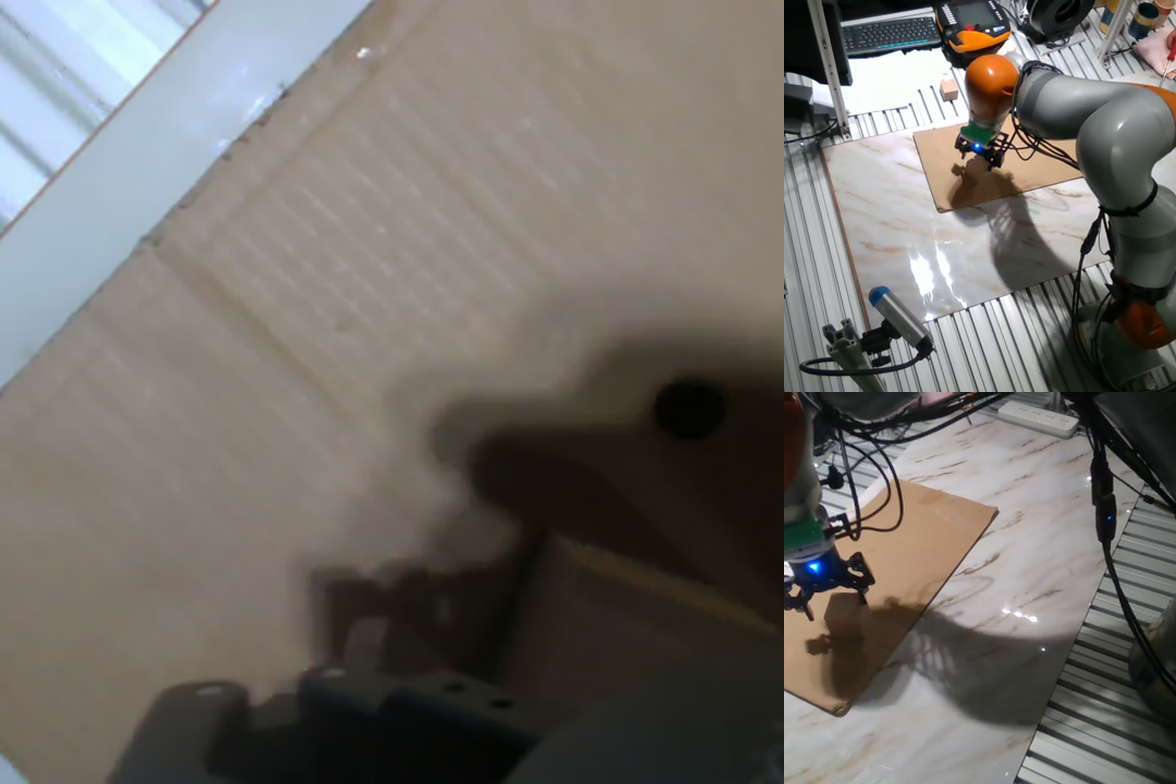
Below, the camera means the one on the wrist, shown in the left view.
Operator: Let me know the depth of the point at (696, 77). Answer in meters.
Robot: It's about 0.299 m away.
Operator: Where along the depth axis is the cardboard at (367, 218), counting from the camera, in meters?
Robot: About 0.303 m.
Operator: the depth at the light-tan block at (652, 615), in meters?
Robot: 0.255 m from the camera.
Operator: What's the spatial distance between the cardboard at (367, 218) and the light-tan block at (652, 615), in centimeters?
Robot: approx 14.3 cm
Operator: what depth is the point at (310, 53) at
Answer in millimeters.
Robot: About 303 mm from the camera.
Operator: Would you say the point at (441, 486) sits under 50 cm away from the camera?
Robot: Yes
